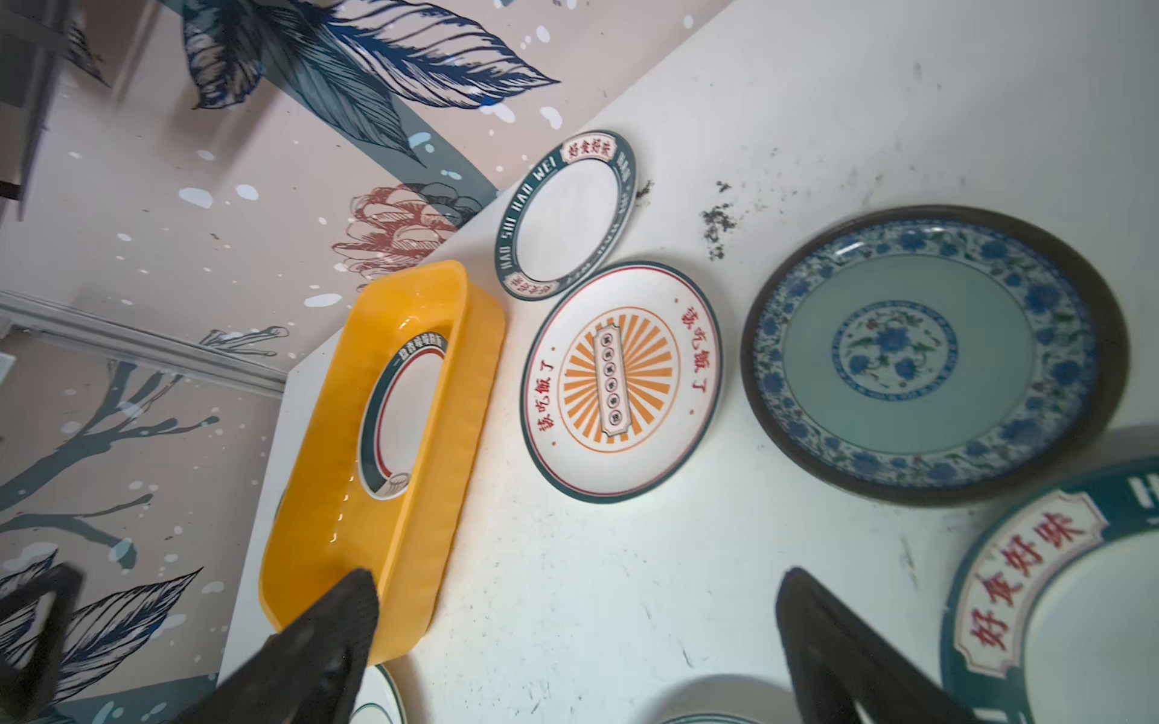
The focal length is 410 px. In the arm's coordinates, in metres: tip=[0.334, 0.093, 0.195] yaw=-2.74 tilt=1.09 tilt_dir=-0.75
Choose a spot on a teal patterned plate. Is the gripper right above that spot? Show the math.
Teal patterned plate: pixel (928, 350)
Spot straight below the gripper: (777, 579)
Error right in the image ≈ 0.096 m
Error up in the image ≈ 0.099 m
Image right, in the arm's axes = (cos(yaw), sin(yaw)) = (cos(-2.74), sin(-2.74)) = (-0.920, -0.391)
Image up, in the arm's axes = (-sin(yaw), cos(yaw)) = (0.391, -0.920)
Move = error right · image right + error up · image up = 0.096 · (-0.920, -0.391) + 0.099 · (0.391, -0.920) = (-0.050, -0.129) m
Target = tip + move = (0.334, 0.093) + (-0.050, -0.129) = (0.284, -0.036) m
Distance to move = √((-0.050)² + (-0.129)²) = 0.138 m
Lined up (within 0.02 m)? 0.138 ≥ 0.02, so no
